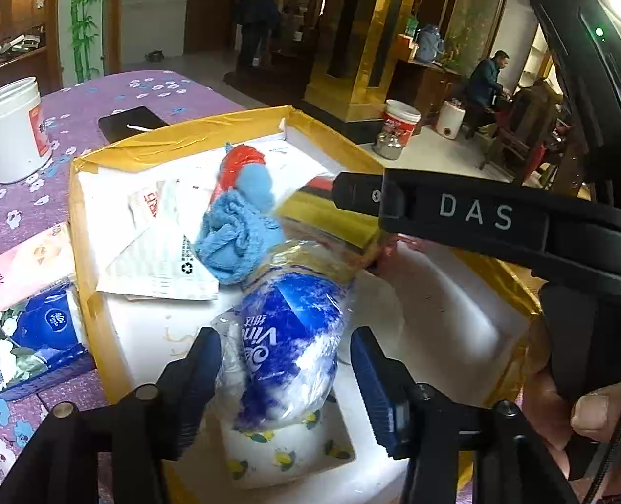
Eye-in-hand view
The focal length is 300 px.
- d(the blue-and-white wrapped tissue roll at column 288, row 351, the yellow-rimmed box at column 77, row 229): 16cm
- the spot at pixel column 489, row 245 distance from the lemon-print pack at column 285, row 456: 11cm
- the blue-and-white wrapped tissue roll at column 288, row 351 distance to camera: 10cm
